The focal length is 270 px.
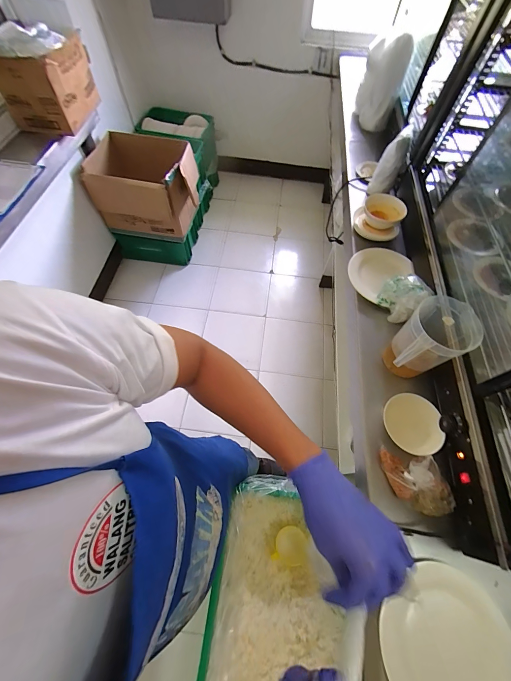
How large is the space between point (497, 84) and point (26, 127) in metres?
1.528

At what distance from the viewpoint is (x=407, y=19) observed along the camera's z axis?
1.301m

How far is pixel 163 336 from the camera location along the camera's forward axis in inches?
12.61

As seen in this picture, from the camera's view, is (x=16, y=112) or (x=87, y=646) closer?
(x=87, y=646)

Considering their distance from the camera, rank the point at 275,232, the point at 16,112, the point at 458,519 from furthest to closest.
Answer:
the point at 275,232 > the point at 16,112 > the point at 458,519

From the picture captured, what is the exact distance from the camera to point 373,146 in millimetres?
1341

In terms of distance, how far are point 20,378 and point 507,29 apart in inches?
47.21

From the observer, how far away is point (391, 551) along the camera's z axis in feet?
0.977

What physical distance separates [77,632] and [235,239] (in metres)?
2.070

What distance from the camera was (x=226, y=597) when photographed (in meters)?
0.647

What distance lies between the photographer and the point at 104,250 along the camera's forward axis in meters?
1.722

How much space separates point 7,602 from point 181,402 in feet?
4.100

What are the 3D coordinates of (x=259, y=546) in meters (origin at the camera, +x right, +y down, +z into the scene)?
(0.010, 0.572, 0.758)

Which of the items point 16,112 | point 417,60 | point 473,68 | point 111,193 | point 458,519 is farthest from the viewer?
point 111,193

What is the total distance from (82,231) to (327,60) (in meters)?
1.846

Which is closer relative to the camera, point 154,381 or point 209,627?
point 154,381

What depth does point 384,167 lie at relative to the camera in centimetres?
99.1

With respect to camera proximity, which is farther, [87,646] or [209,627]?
[209,627]

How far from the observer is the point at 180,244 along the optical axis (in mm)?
1698

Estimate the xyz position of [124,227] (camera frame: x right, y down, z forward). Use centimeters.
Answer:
(-76.1, -65.7, 158.8)

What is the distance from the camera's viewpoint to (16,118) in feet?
3.218

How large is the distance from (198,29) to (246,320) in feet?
5.031

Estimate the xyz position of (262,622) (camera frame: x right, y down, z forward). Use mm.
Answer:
(16, 667, 645)
